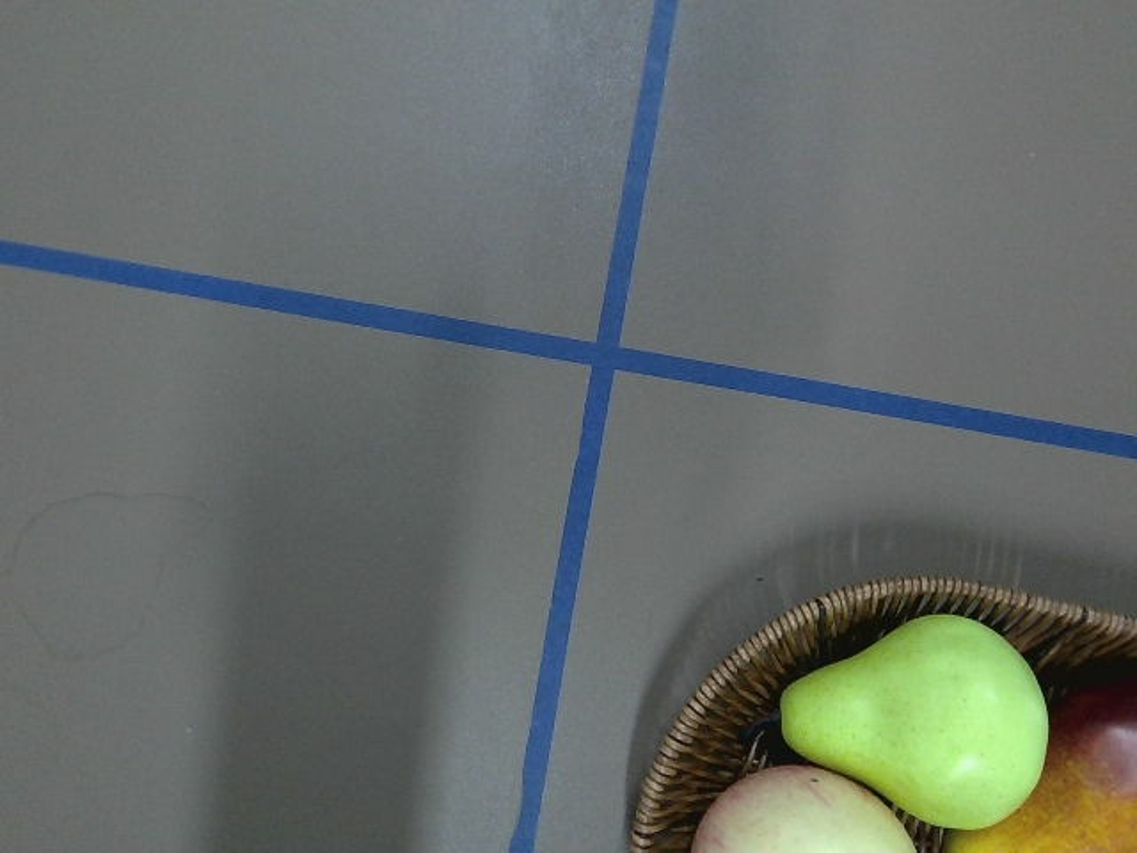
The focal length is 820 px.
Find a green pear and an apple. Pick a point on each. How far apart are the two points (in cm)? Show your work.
Green pear: pixel (933, 715), depth: about 28.0 cm
Apple: pixel (791, 807), depth: about 29.1 cm
Difference in the image plane: about 5.9 cm
Depth difference = 29.1 - 28.0 = 1.1 cm
Distance = sqrt(difference in the image plane^2 + depth difference^2) = sqrt(5.9^2 + 1.1^2) = 6.0 cm
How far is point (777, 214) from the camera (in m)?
0.362
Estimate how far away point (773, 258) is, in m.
0.361
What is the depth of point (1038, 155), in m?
0.369
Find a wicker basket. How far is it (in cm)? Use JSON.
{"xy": [713, 747], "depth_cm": 32.8}
